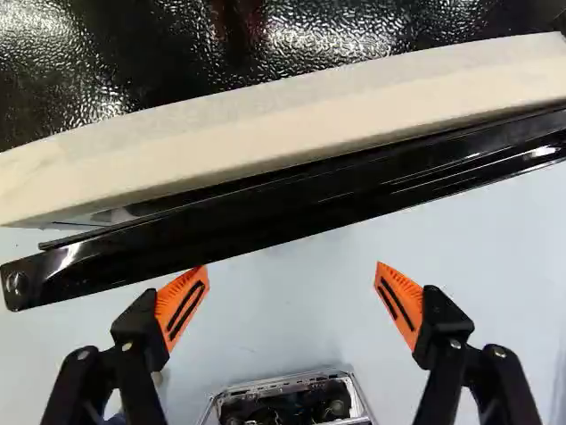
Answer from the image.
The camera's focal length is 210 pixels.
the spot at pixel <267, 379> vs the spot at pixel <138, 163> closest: The spot at pixel <138, 163>
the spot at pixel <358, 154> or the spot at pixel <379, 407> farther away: The spot at pixel <379, 407>
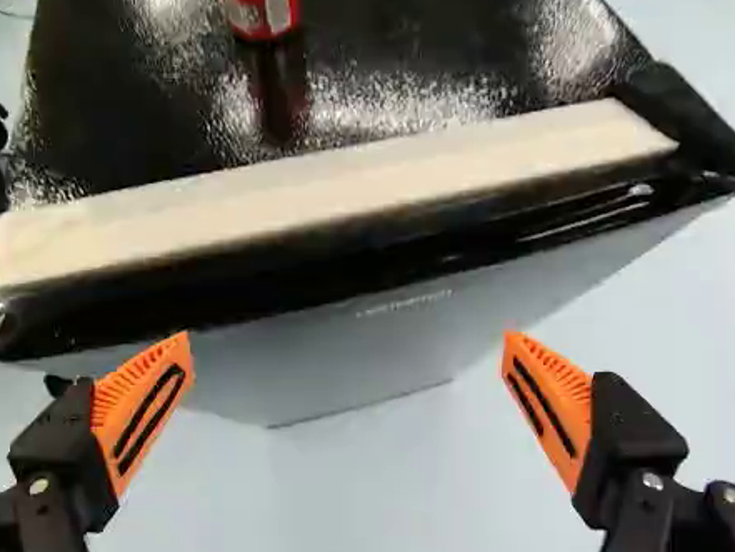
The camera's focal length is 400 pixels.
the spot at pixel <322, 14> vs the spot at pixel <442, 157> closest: The spot at pixel <442, 157>
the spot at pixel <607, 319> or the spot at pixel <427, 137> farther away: The spot at pixel <607, 319>
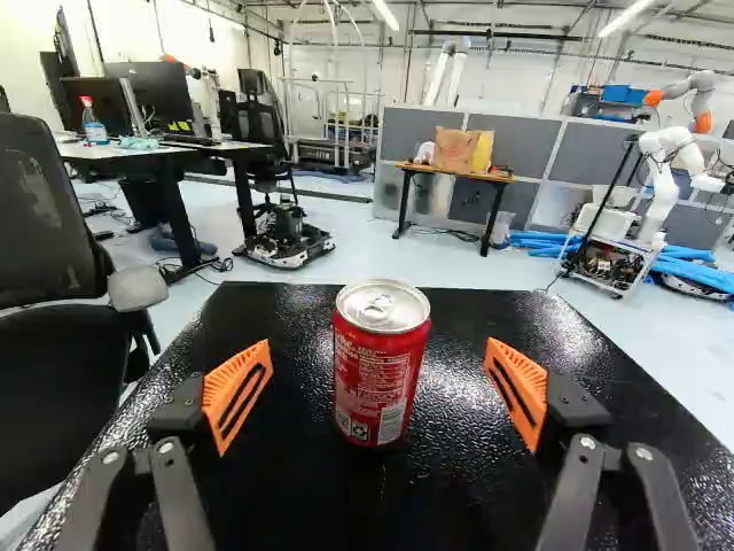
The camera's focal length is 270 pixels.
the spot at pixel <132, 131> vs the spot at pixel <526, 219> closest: The spot at pixel <132, 131>
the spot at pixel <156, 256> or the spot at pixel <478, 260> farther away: The spot at pixel <478, 260>
